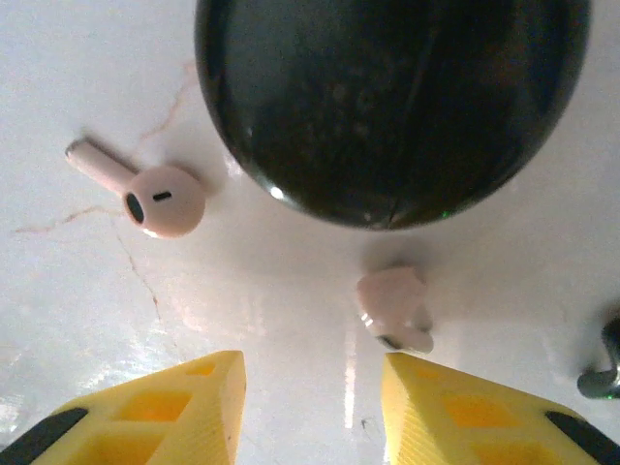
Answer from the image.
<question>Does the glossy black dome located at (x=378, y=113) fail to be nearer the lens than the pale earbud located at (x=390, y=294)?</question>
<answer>No</answer>
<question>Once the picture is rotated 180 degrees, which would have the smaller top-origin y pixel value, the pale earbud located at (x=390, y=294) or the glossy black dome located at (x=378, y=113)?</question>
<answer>The pale earbud</answer>
